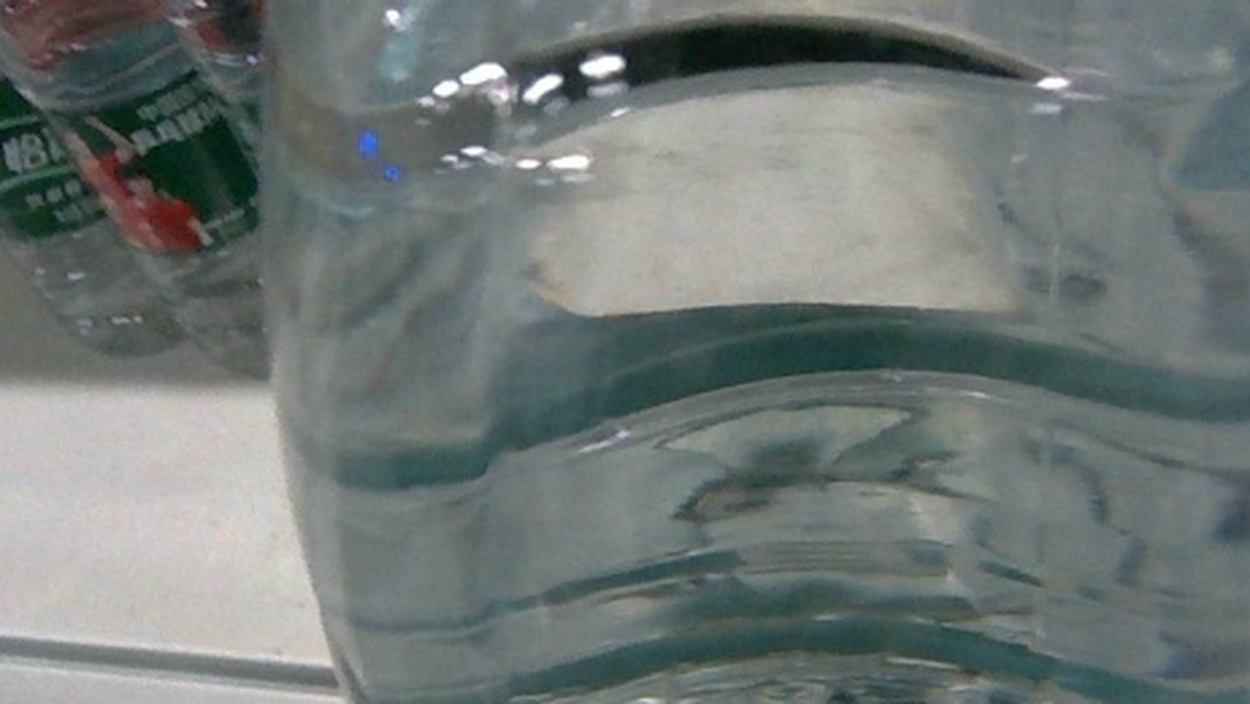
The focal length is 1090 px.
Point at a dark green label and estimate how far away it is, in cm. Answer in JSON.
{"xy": [166, 161], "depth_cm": 32.5}
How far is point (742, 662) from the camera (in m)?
0.09
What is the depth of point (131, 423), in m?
0.40
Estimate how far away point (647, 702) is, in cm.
8.8
